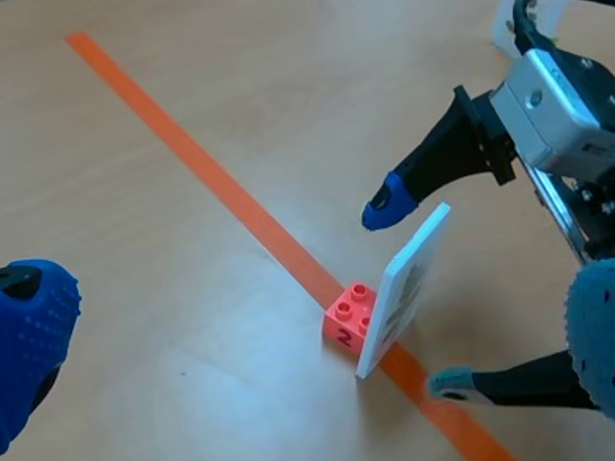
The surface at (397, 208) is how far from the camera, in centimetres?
about 33.3 cm
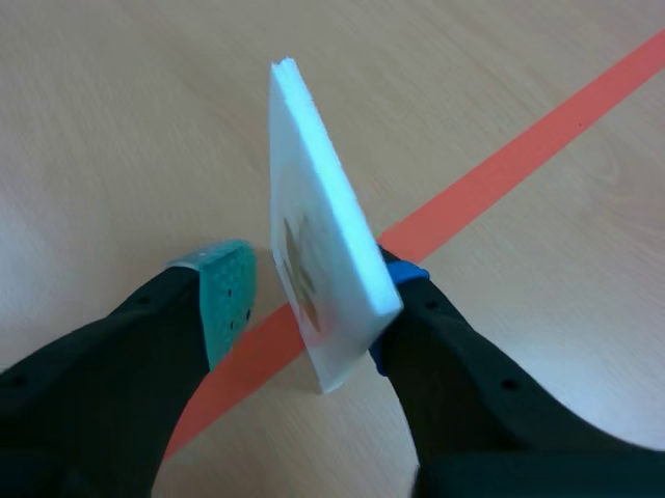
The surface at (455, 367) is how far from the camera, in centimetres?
about 6.8 cm
